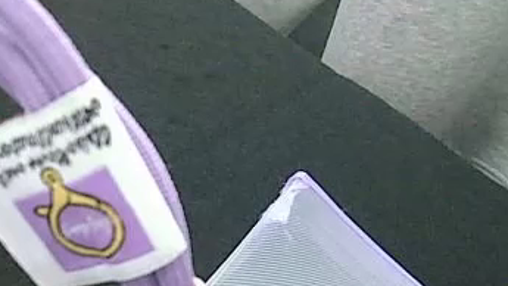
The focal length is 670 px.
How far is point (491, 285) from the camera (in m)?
0.365
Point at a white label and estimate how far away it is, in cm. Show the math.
Location: (58, 179)
Edges: (23, 116), (106, 280)
Apparent size = √((106 - 23)² + (280 - 116)²) = 184 px
True size ≈ 2.8 cm
Distance = focal length · true size / apparent size = 670 · 2.8 / 184 = 10.2 cm
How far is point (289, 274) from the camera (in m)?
0.336
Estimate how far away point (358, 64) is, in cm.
64.0
